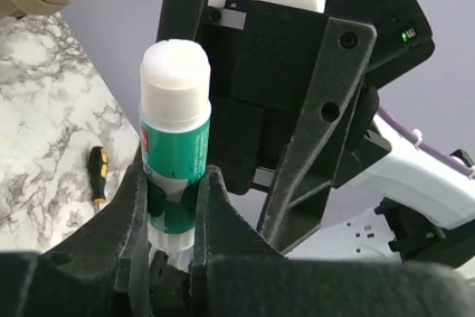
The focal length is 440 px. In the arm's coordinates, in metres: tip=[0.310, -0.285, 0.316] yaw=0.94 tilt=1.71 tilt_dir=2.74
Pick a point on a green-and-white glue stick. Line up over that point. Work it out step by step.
Green-and-white glue stick: pixel (174, 127)
Spot straight below the gripper: left of the picture
Gap right in the picture ≈ -0.029 m (as if seen from straight overhead; perspective puts the point's pixel right of the landing spot)
Gap up in the picture ≈ -0.020 m
Picture right, in the arm's axes = (cos(yaw), sin(yaw)) = (cos(0.94), sin(0.94)) = (0.590, 0.808)
Picture up, in the arm's axes = (-sin(yaw), cos(yaw)) = (-0.808, 0.590)
Move = gap right × picture right + gap up × picture up = -0.029 × (0.590, 0.808) + (-0.020) × (-0.808, 0.590) = (-0.001, -0.035) m
Target = tip + move = (0.310, -0.285) + (-0.001, -0.035) = (0.309, -0.320) m
Distance to move = √((-0.001)² + (-0.035)²) = 0.035 m
Lined up before moving (within 0.02 m)? 0.035 ≥ 0.02, so no
